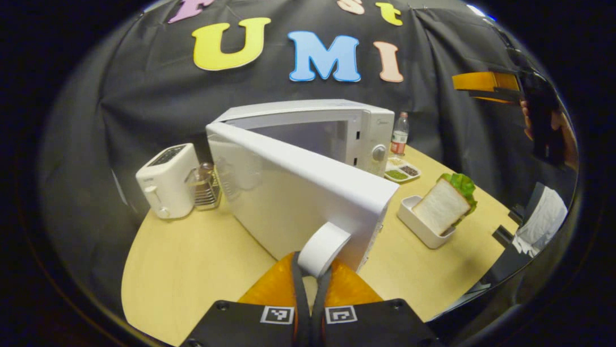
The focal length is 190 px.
[request] Tell me the distance between the camera and the wooden table at pixel (189, 266).
1) 587 mm 2) 282 mm
[reply] 2) 282 mm
[request] Of the plastic bottle at pixel (399, 134) and the sandwich at pixel (444, 203), which one is farther from the camera?
1) the plastic bottle 2) the sandwich
[reply] 1) the plastic bottle
[request] Which one is closer up, the surface at (442, 138) or the small white tray at pixel (418, 228)?
1) the surface at (442, 138) 2) the small white tray at pixel (418, 228)
[reply] 2) the small white tray at pixel (418, 228)
[request] Is it more than 200 mm from the camera to the white toaster at pixel (166, 180)?
1) No 2) Yes
[reply] 2) Yes
[request] dist the white microwave at pixel (367, 129) to the sandwich at pixel (444, 203)?
1) 1090 mm 2) 277 mm 3) 550 mm 4) 140 mm
[reply] 2) 277 mm
[request] Please tell me the depth of the white microwave at pixel (367, 129) as seen from the camera.
1) 421 mm 2) 279 mm 3) 635 mm
[reply] 1) 421 mm
[request] Could you estimate how far the surface at (292, 179) is from the camera?
1) 71 mm 2) 150 mm
[reply] 2) 150 mm
[request] Find the distance between the surface at (167, 221) and the camera.
1) 849 mm 2) 398 mm
[reply] 2) 398 mm
